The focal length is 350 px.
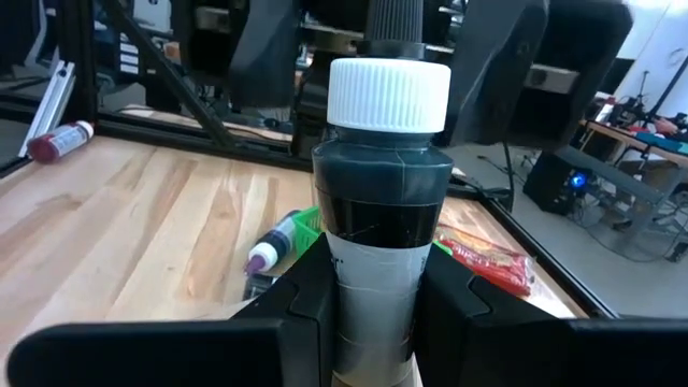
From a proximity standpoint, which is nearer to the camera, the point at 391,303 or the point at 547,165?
the point at 391,303

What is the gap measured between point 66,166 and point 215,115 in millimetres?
220

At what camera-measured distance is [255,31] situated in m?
0.119

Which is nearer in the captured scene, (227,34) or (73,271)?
(227,34)

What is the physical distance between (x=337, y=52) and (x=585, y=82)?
0.340 ft

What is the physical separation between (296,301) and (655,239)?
150.61 inches

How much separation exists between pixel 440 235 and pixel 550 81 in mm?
383

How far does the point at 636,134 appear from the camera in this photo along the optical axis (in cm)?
284.9

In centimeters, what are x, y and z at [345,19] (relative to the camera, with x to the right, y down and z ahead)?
(0.2, -7.5, 15.4)

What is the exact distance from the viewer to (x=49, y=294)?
0.288 meters

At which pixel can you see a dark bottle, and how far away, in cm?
[382,230], 7.7 cm

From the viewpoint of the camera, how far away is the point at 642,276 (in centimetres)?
248.5

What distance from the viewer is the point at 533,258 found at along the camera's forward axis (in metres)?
0.548

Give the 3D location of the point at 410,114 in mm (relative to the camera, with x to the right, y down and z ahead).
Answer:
(14, -16, 74)

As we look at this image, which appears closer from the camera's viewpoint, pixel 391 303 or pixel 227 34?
pixel 391 303

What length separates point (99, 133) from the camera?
55.8 centimetres

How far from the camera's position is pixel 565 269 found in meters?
0.512

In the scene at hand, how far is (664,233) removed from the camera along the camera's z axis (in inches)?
111.87
